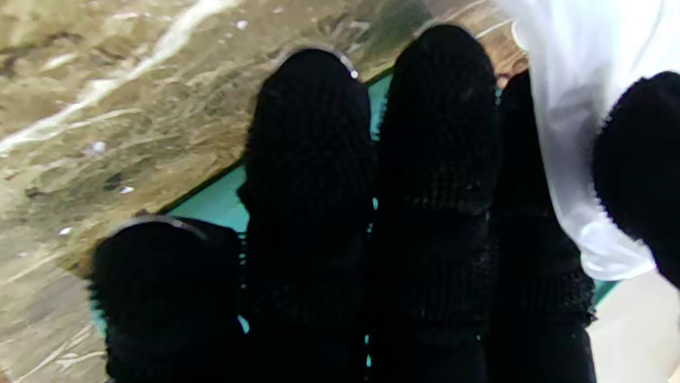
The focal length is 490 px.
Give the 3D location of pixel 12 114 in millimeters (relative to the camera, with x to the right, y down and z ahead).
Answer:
(-72, -17, 122)

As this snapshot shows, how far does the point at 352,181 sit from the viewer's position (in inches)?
3.26

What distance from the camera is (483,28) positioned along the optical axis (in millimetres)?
291

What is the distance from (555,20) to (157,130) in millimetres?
124

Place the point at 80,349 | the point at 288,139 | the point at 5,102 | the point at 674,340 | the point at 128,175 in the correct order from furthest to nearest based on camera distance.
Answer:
the point at 674,340 → the point at 80,349 → the point at 128,175 → the point at 5,102 → the point at 288,139

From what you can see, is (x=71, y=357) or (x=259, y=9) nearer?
(x=259, y=9)

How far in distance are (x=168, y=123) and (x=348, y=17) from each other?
0.237 feet

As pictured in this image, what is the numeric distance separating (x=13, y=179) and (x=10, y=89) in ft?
0.11

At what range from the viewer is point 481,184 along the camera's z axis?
0.08m

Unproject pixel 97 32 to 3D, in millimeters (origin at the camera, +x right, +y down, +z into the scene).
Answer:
(-52, -35, 117)

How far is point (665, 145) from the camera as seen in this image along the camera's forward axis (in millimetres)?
68

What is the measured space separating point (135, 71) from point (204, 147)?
6.2cm

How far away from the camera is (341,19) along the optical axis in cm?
17.9

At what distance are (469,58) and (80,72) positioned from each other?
92mm

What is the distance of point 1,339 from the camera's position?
227 mm

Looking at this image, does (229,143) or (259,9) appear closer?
(259,9)

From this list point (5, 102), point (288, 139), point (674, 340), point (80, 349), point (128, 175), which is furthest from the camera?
point (674, 340)

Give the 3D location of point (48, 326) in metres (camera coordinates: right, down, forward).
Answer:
(-0.136, 0.065, 0.255)

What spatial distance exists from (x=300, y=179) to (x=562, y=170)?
0.05m

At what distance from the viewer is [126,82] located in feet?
0.45

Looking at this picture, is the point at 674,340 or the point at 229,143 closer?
the point at 229,143

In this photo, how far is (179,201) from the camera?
0.724ft

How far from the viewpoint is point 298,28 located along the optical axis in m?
0.17
